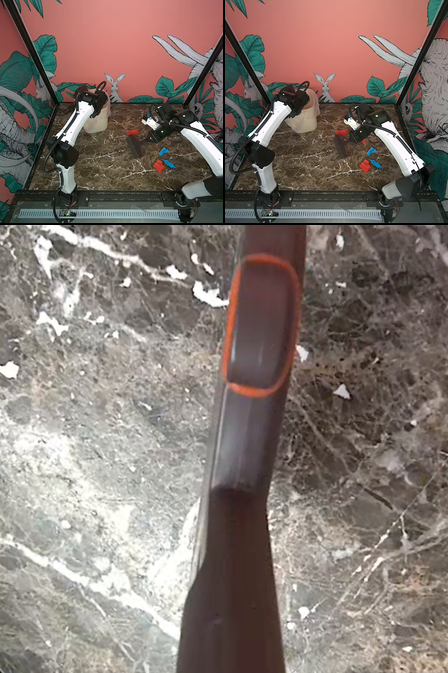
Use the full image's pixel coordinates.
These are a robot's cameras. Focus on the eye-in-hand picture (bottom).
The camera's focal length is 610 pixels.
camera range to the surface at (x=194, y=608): 12.2 centimetres
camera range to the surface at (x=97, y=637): 35.7 centimetres
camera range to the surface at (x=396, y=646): 31.5 centimetres
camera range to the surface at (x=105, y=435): 34.9 centimetres
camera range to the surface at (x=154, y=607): 34.8 centimetres
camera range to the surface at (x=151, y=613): 34.8 centimetres
